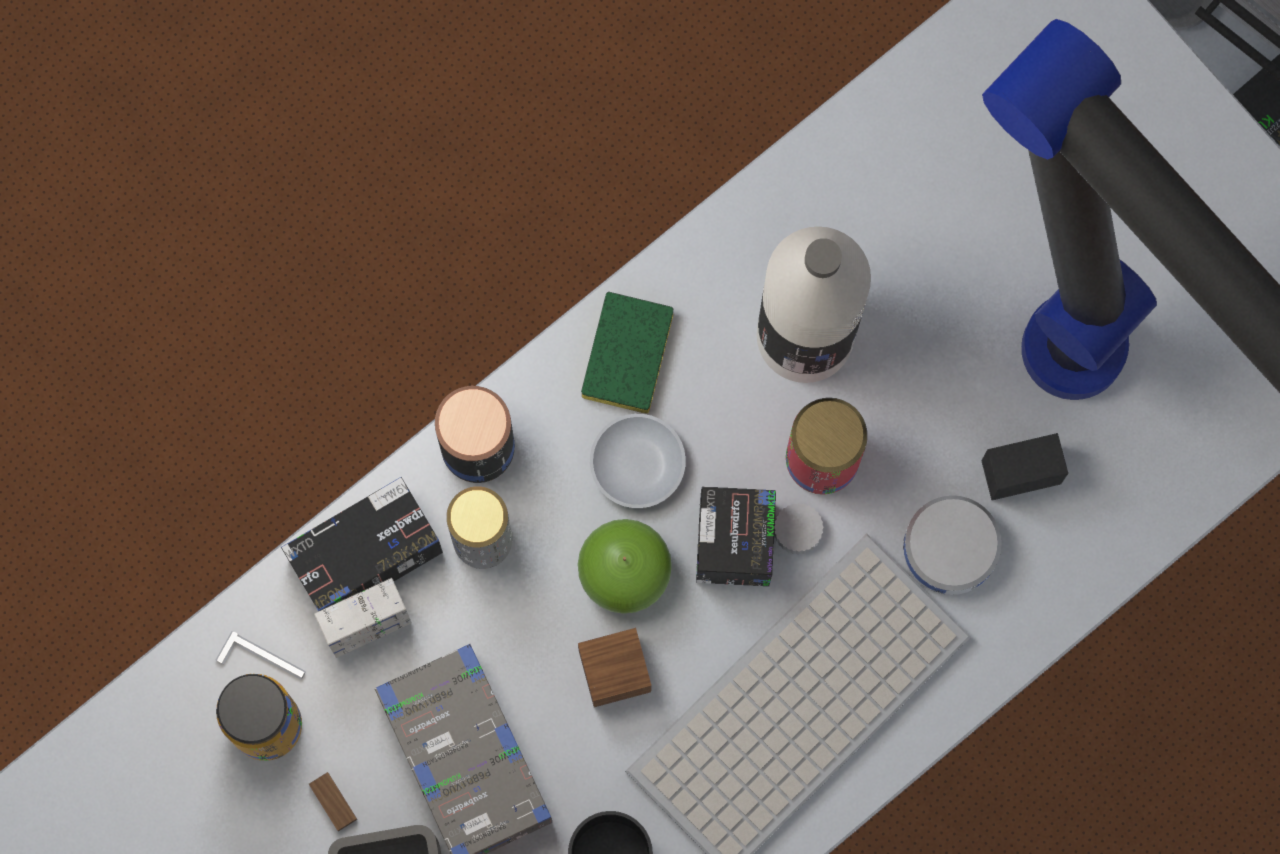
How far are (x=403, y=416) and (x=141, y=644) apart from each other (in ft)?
1.286

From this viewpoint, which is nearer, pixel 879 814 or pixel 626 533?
pixel 626 533

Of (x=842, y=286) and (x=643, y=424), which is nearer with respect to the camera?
(x=842, y=286)

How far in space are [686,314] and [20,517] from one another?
1.165m

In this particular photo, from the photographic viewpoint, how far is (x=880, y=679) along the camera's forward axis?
10.841 feet

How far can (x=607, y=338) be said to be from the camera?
3.349m

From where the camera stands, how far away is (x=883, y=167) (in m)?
3.404

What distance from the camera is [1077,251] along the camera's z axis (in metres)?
3.026

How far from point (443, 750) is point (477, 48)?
132.1cm

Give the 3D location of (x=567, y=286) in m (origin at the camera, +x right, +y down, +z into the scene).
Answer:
(-0.083, -0.161, 4.303)

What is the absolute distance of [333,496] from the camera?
4257 millimetres

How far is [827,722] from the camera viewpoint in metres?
3.294

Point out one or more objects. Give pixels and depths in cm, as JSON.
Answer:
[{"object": "can", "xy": [475, 434], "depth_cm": 323.3}]

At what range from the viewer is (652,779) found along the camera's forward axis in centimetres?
328.4

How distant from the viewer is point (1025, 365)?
132.37 inches

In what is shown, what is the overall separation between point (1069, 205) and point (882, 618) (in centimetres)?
52.0

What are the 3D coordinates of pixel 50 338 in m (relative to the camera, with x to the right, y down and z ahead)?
(-0.674, -0.101, 4.289)
